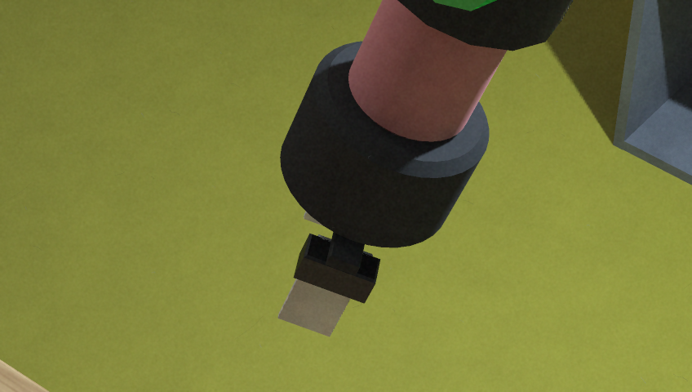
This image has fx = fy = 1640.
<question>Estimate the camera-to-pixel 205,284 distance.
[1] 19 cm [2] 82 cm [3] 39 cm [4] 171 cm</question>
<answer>4</answer>
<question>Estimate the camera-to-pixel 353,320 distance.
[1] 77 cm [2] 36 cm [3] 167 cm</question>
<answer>3</answer>
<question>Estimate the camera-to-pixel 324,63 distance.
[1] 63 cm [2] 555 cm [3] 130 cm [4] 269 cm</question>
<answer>1</answer>
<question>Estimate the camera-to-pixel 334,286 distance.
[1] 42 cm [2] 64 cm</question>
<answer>2</answer>
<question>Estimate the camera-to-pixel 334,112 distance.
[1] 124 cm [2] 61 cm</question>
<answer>2</answer>
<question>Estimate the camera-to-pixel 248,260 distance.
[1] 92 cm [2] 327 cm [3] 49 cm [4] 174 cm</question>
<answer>4</answer>
